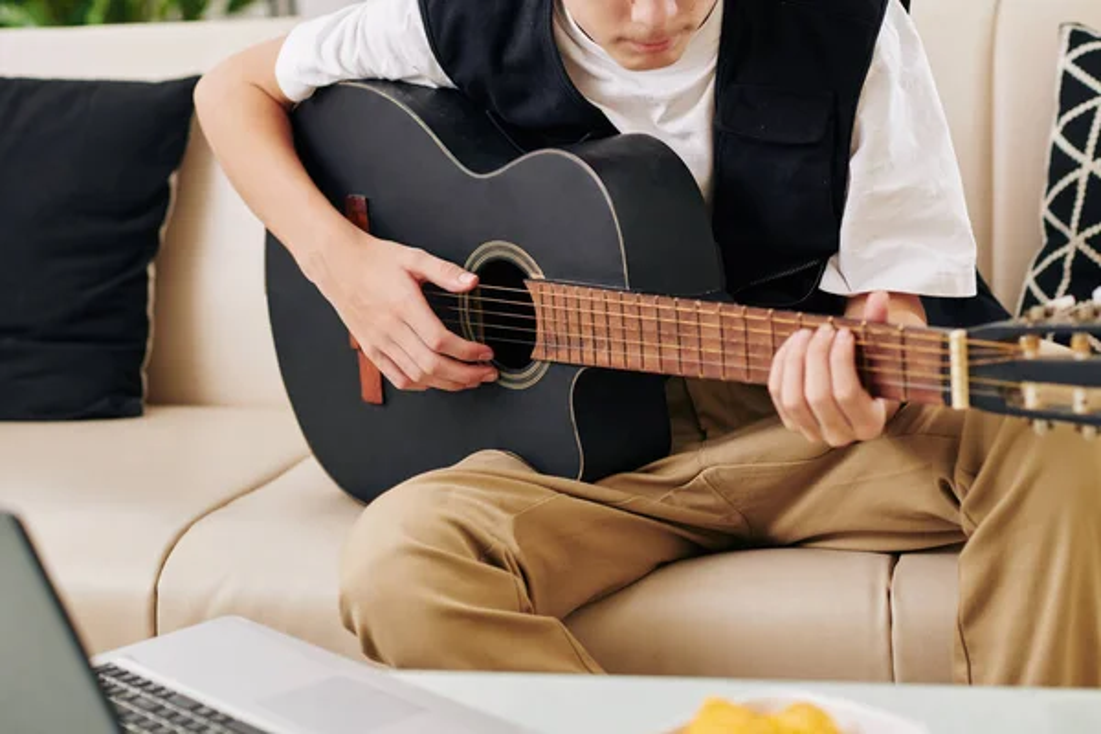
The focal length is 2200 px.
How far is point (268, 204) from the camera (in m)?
2.561
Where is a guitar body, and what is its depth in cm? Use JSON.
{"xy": [505, 244], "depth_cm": 236.4}
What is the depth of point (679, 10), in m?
2.258
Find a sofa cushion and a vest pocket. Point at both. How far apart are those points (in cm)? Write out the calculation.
Sofa cushion: at (621, 630), depth ~ 225.6 cm
Vest pocket: at (775, 178), depth ~ 235.7 cm
Offset across the image ~ 50.1 cm
Depth offset = 235.7 - 225.6 = 10.1 cm
Distance = sqrt(offset across the image**2 + depth offset**2) = sqrt(50.1**2 + 10.1**2) = 51.1 cm
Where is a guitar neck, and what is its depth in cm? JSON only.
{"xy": [722, 340], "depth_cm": 215.9}
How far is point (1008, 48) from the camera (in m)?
2.741
